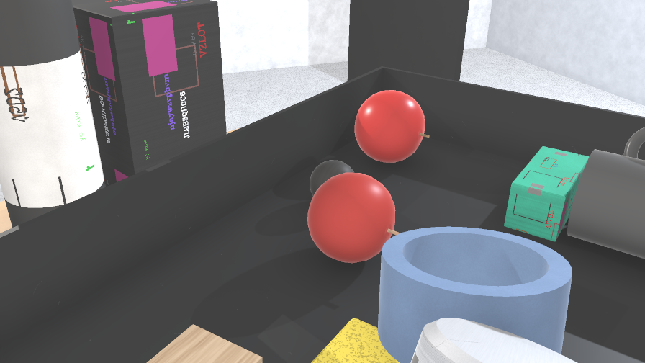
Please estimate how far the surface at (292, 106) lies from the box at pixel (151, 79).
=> About 13.4 cm.
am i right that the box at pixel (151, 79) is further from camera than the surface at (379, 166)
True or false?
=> False.
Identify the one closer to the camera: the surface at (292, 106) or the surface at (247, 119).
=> The surface at (292, 106).
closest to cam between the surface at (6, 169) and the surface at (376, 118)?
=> The surface at (6, 169).
